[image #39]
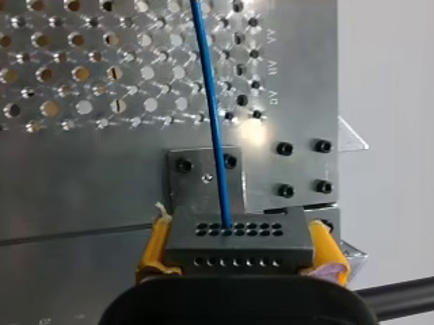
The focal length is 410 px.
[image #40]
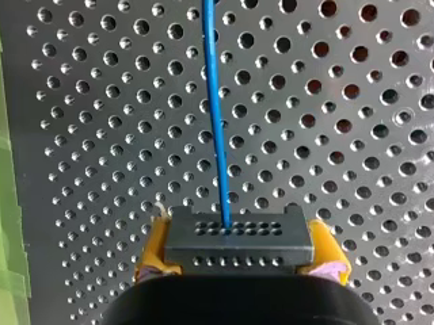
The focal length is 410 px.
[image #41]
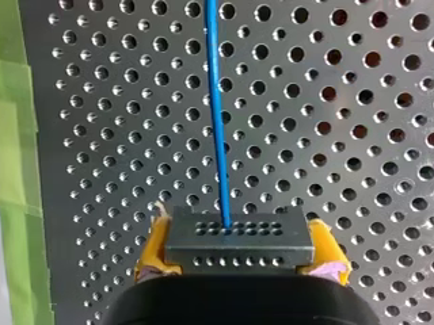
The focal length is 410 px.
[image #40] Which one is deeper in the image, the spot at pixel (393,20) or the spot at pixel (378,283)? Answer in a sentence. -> The spot at pixel (378,283) is farther.
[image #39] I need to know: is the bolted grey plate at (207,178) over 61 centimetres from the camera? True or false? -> false
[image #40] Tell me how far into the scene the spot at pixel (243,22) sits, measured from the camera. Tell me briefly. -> Maybe 22.0 centimetres.
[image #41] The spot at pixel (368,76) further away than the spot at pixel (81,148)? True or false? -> false
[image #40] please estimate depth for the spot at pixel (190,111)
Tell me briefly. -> Depth: 25.0 centimetres.
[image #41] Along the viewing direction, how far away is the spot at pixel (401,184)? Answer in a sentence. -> That's 24.0 centimetres.
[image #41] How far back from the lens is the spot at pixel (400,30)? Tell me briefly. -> 20.9 centimetres, roughly.
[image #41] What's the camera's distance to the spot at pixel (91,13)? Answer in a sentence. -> That's 25.1 centimetres.
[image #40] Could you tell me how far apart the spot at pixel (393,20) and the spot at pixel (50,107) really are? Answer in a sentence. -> My estimate is 21.1 centimetres.
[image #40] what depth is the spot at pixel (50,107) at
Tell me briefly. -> 27.3 centimetres or so.
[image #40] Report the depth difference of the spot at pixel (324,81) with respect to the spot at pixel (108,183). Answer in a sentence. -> I'd say -7.0 centimetres.
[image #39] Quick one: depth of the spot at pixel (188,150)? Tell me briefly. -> Estimated at 26.8 centimetres.
